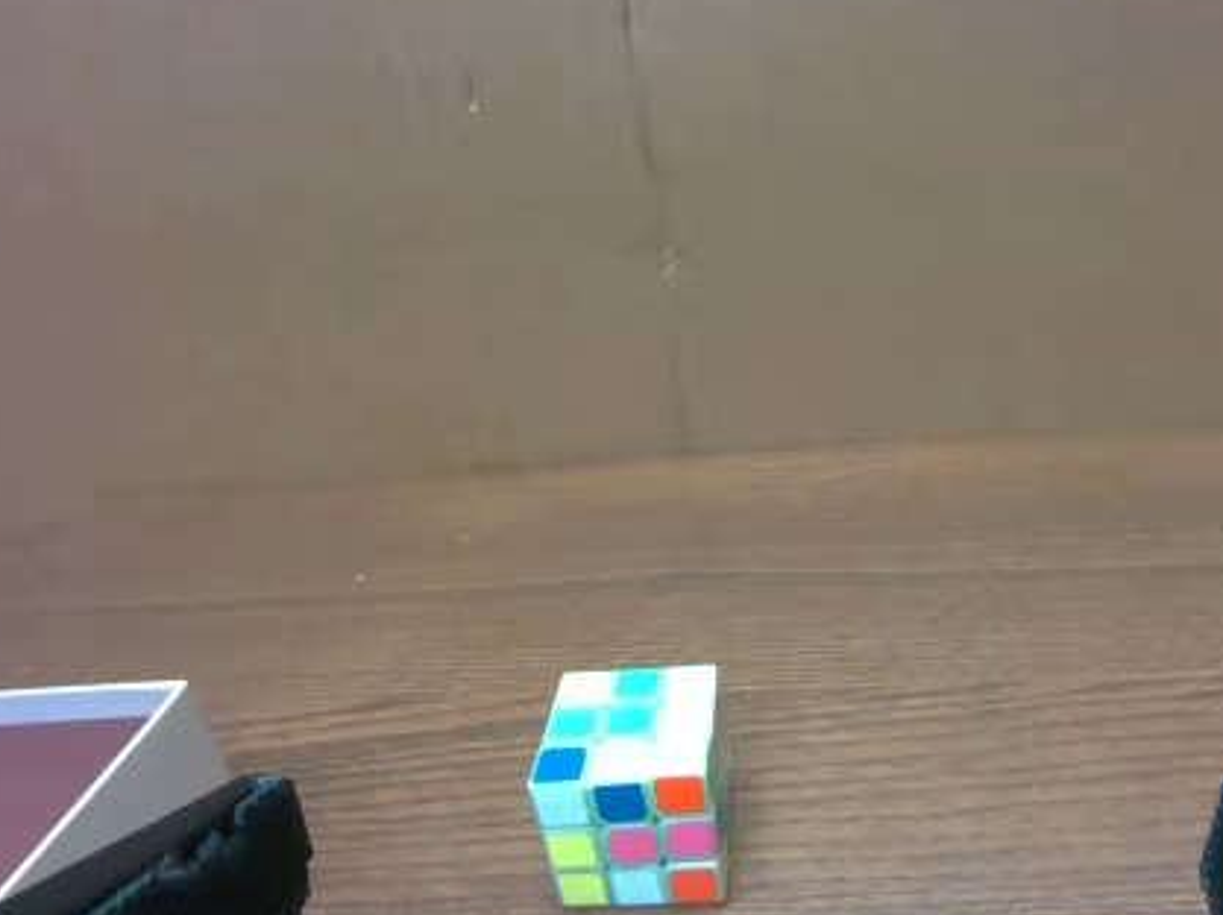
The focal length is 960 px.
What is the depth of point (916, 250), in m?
0.57
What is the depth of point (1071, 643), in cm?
42.5
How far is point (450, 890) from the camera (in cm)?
33.5
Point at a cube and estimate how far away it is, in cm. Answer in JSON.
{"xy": [629, 769], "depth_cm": 30.2}
